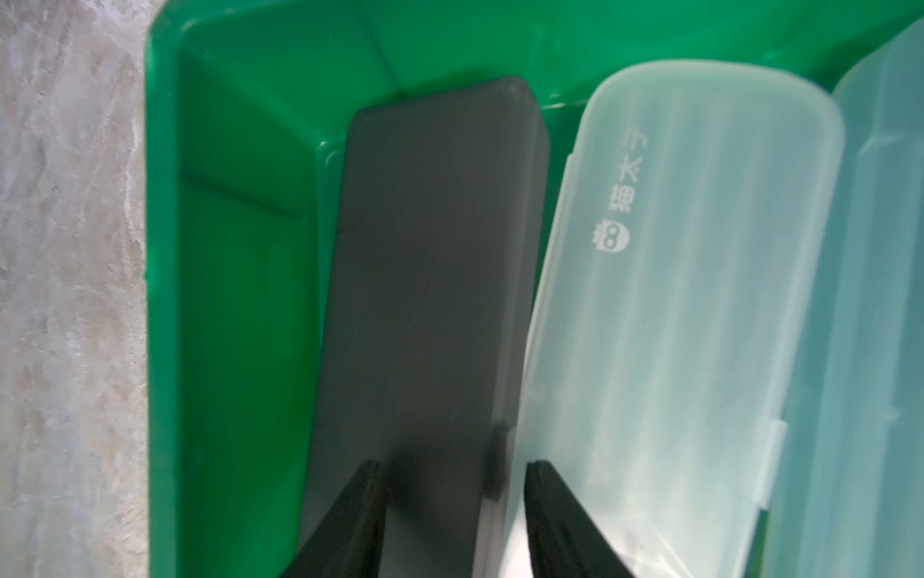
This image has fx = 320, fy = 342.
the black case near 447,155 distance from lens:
10.4 cm.
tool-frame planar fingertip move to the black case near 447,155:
Left by 0.3 cm, then up by 7.7 cm.
